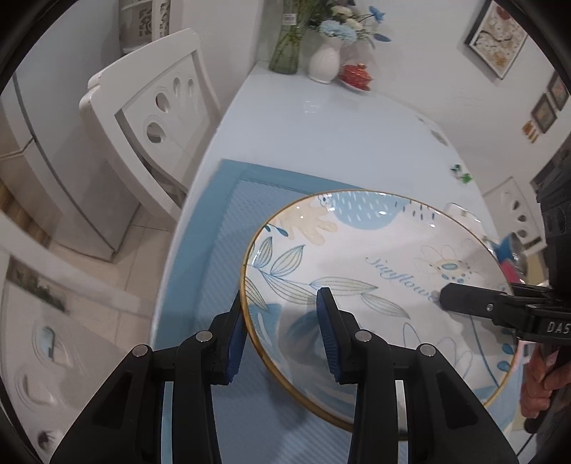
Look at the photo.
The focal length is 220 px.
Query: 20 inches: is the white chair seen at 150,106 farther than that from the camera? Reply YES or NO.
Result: NO
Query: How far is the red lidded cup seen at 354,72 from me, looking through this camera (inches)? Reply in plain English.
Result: 19.3 inches from the camera.
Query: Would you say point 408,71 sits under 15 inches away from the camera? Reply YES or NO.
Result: NO
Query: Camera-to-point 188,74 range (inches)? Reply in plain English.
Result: Somewhere near 11.9 inches.
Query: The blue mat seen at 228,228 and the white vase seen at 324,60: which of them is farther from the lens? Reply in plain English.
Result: The white vase is farther.
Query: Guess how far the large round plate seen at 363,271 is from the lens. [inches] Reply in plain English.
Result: I'd say 6.1 inches.
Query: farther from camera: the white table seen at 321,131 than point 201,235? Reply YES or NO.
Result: YES
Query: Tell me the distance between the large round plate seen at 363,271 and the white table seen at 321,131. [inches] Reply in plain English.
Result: Looks like 11.5 inches.
